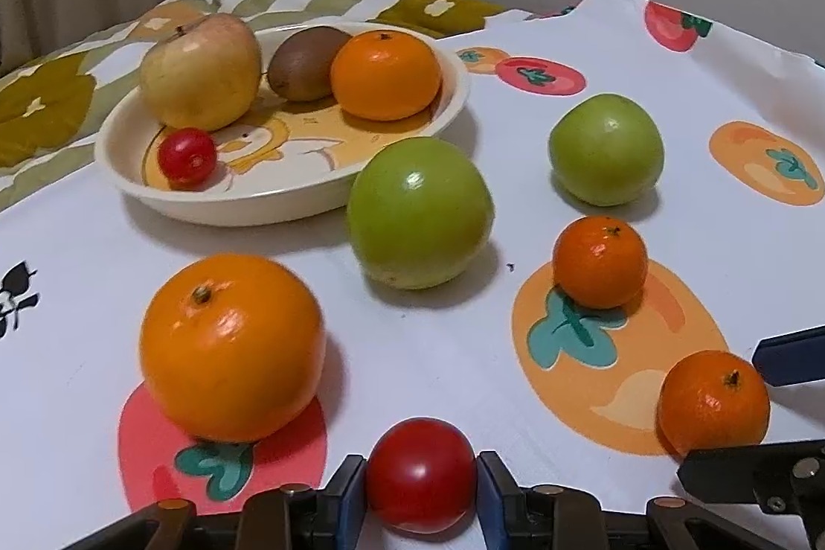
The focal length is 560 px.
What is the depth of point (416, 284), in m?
0.200
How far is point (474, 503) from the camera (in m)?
0.160
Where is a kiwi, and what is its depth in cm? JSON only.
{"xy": [300, 65], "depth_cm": 27.7}
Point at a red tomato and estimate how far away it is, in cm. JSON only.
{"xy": [420, 475], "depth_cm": 13.7}
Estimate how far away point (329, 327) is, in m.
0.205
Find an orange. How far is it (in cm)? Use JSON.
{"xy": [234, 338], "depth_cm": 14.9}
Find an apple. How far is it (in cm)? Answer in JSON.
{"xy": [606, 146], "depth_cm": 21.7}
